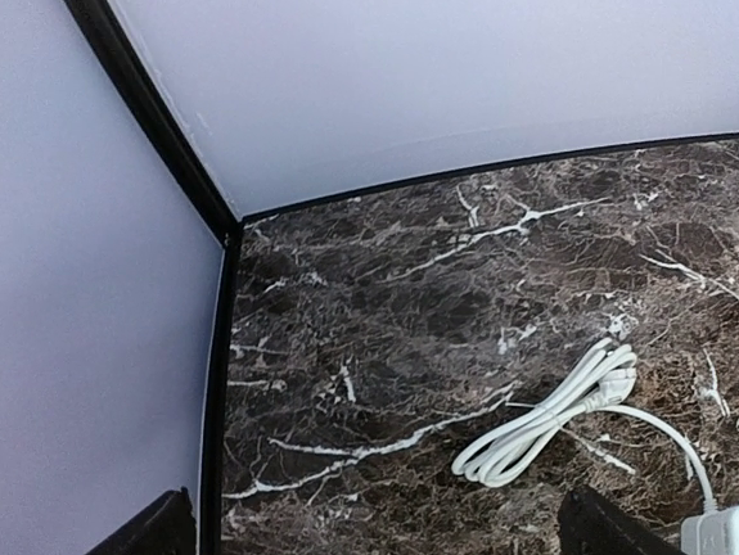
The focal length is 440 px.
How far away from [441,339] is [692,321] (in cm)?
25.9

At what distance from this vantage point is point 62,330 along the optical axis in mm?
280

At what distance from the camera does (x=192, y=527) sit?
90 mm

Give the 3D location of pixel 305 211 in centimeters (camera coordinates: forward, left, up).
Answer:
(55.8, 8.2, 8.5)

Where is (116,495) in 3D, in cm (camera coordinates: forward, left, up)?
(28.3, 20.4, -17.3)

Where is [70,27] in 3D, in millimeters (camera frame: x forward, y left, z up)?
(322, 300, 252)

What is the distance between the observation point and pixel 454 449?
1.146 ft

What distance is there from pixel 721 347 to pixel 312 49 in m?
0.519

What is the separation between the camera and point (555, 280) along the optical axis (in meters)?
0.421

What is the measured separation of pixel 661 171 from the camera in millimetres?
471

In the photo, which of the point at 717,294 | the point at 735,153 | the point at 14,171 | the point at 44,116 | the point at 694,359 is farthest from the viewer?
the point at 735,153

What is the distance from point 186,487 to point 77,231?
0.261m

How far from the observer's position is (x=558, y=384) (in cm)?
35.9

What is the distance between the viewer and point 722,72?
0.426 meters

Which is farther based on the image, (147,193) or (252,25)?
(147,193)

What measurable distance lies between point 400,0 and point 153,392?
0.456 meters

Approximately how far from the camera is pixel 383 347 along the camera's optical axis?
42.2 cm

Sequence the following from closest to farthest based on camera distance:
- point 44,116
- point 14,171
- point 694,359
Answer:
point 14,171 → point 44,116 → point 694,359

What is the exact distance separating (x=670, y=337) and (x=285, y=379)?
1.252ft

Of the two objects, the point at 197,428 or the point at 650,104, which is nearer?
the point at 197,428

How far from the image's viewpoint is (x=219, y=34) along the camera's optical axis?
1.310 feet

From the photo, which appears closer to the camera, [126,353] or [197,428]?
[126,353]

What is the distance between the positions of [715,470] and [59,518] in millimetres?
516
